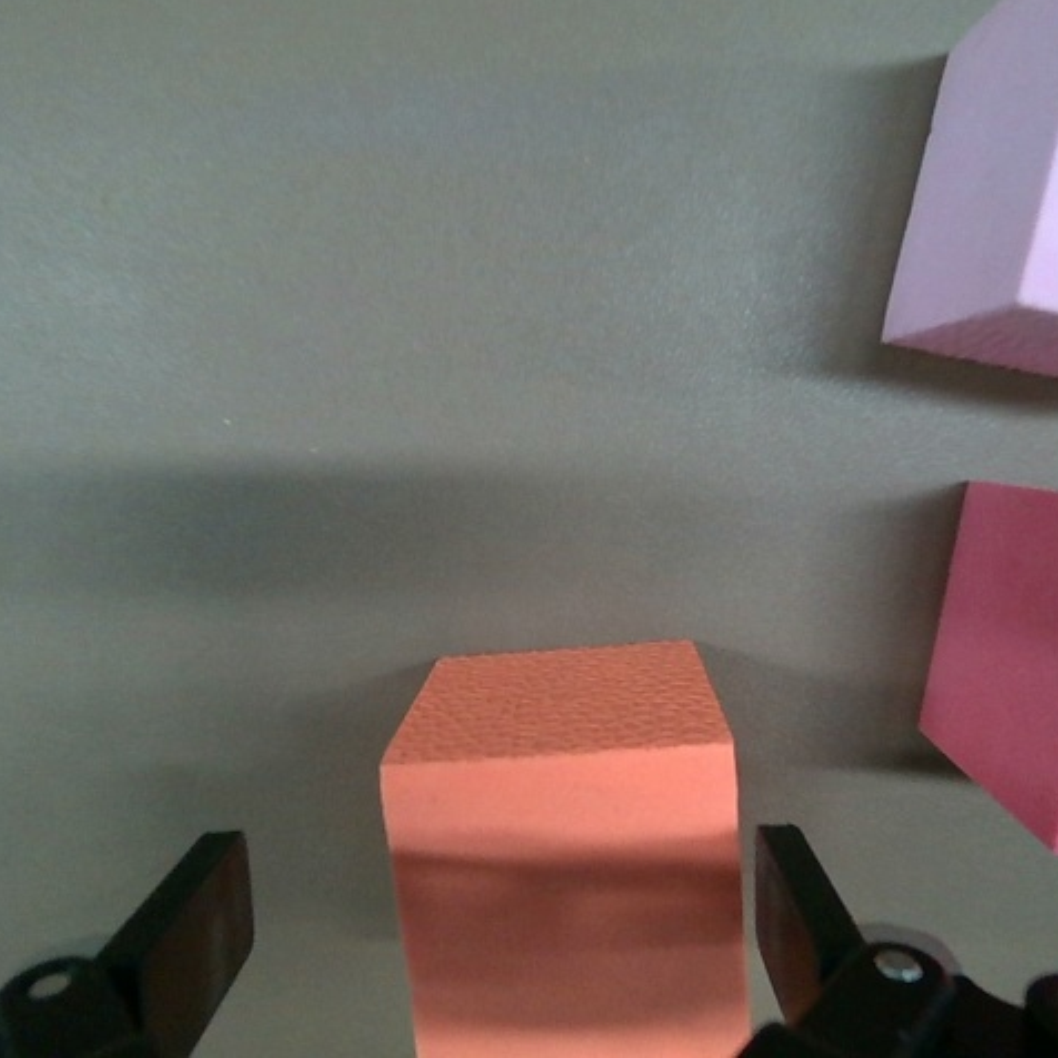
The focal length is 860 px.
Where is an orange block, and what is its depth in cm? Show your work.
Location: (563, 781)
Edge pixels: (395, 865), (739, 847)
Apparent span = sqrt((739 - 395)^2 + (865 - 847)^2) = 344 px
Real span ≈ 5.5 cm
Distance = focal length * real span / apparent span = 860 * 5.5 / 344 = 13.8 cm
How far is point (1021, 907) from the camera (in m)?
0.20
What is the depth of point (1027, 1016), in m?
0.10
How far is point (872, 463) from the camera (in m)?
0.19
